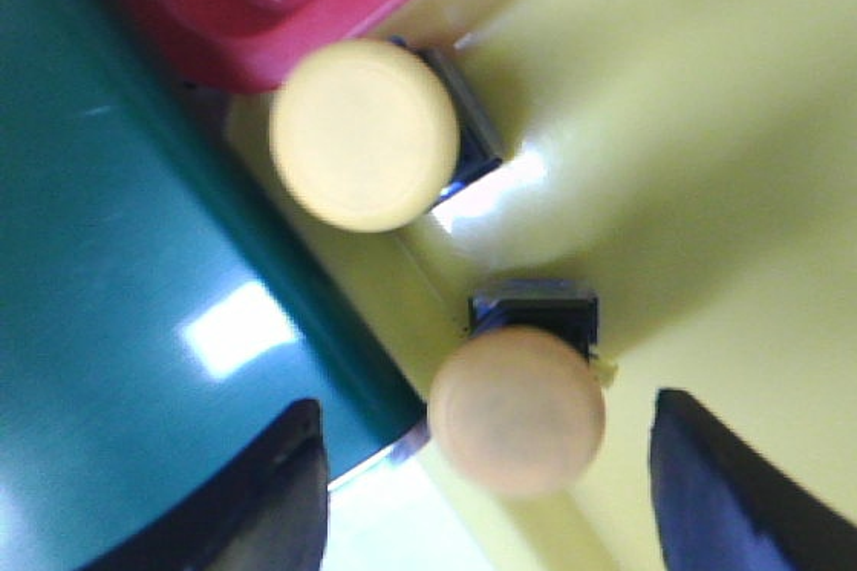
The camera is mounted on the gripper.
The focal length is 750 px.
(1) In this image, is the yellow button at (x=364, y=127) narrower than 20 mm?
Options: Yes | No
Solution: No
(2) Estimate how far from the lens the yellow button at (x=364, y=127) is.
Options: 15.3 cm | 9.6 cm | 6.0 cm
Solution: 15.3 cm
